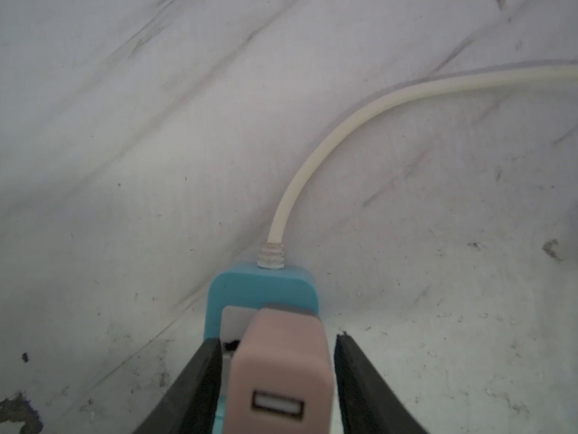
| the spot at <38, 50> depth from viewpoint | 15.4 centimeters. |
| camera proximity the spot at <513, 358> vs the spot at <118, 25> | The spot at <513, 358>. |
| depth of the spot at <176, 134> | 14.5 centimeters. |
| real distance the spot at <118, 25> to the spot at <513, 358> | 29.2 centimeters. |
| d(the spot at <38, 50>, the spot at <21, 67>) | 1.6 centimeters. |
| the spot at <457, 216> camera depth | 13.7 centimeters. |
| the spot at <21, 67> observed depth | 15.3 centimeters. |
